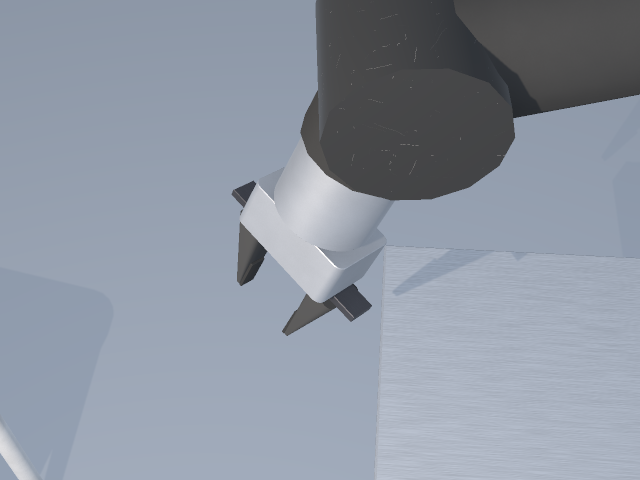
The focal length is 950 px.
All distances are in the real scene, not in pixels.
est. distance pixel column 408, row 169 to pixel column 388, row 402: 13in
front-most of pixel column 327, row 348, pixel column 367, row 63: Pixel column 367, row 63
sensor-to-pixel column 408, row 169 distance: 21in
